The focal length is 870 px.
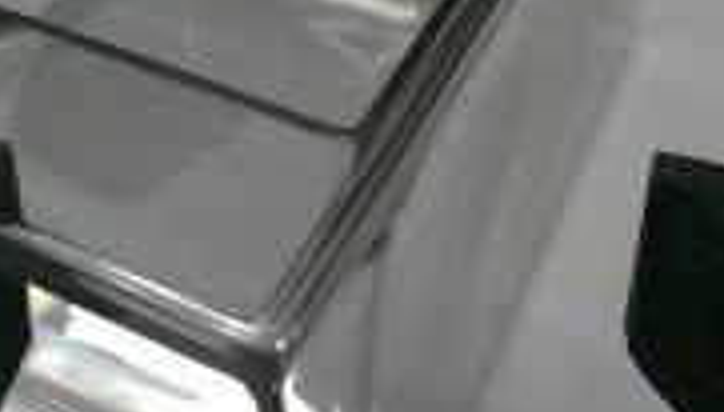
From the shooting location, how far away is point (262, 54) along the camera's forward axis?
24.4 cm

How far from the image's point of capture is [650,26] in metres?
0.252

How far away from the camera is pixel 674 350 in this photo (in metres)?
0.094

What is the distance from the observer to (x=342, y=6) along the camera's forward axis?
259mm

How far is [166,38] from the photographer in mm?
248

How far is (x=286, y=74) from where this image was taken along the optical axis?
0.785ft

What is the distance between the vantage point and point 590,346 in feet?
0.601

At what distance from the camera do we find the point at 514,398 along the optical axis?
175 mm

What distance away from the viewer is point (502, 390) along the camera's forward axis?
6.92 inches
